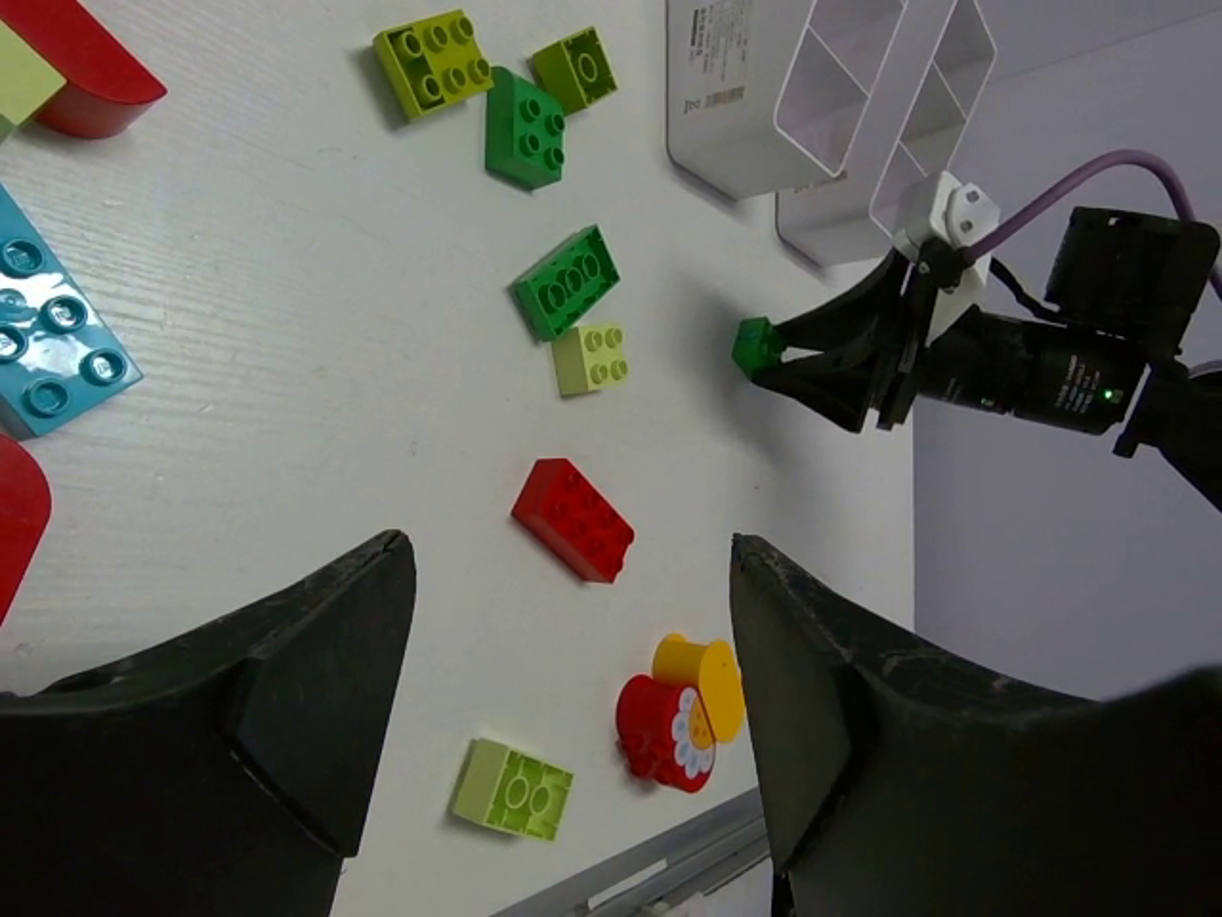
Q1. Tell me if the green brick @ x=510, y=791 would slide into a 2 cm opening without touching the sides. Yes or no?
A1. No

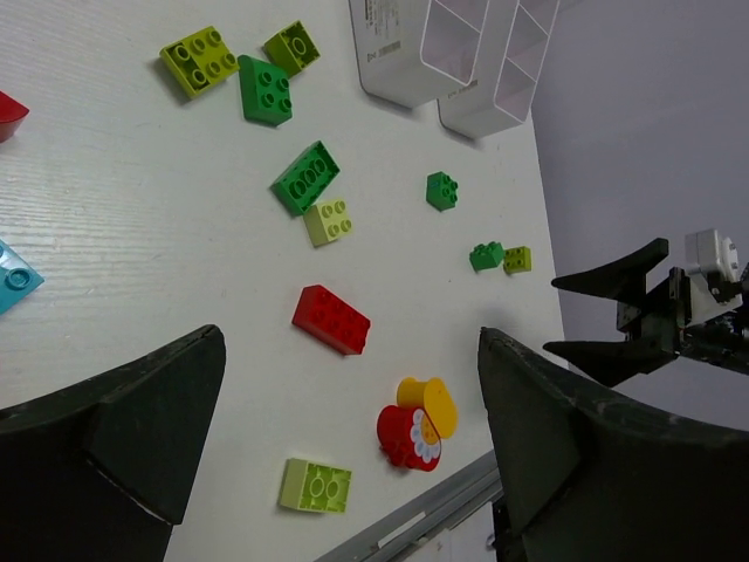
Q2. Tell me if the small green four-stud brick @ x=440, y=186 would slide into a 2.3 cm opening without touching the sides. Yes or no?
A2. No

